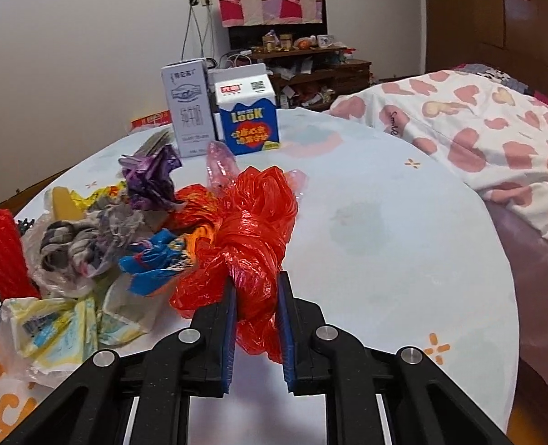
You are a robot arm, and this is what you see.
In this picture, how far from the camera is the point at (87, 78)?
about 1.410 meters
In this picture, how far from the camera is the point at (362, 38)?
about 2.376 meters
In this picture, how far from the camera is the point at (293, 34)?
about 1.863 meters
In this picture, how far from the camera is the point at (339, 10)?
about 2.059 meters
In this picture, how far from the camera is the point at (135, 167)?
about 0.181 meters
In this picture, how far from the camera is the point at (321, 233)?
about 0.227 meters
